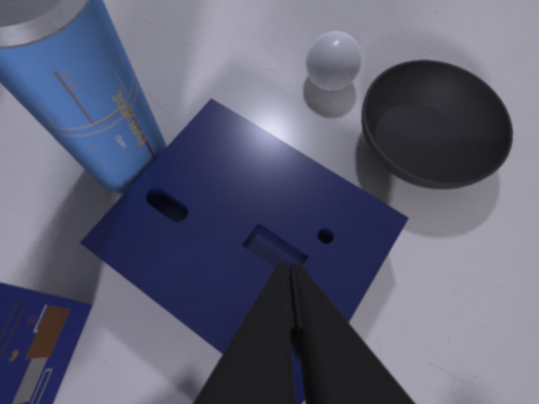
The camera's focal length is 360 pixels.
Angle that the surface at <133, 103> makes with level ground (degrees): 90
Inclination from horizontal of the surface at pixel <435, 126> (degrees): 0
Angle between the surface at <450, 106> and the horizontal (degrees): 45
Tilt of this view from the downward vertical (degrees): 22
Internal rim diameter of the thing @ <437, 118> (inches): 3.6
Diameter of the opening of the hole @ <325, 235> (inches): 0.3
